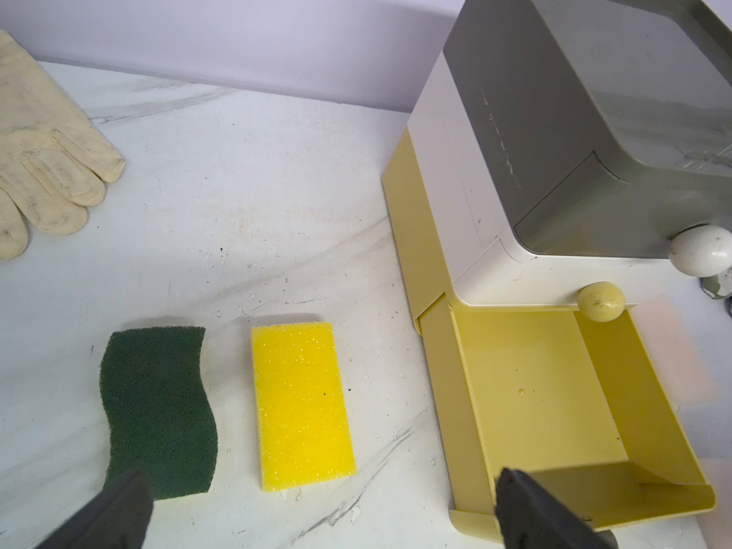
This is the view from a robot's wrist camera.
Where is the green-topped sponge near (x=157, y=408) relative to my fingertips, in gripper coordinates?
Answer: left: 4.7 inches, down: 3.8 inches and forward: 4.9 inches
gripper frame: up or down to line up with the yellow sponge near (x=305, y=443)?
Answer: down
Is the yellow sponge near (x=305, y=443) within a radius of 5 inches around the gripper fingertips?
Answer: no
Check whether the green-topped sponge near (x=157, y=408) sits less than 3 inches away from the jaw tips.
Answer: no
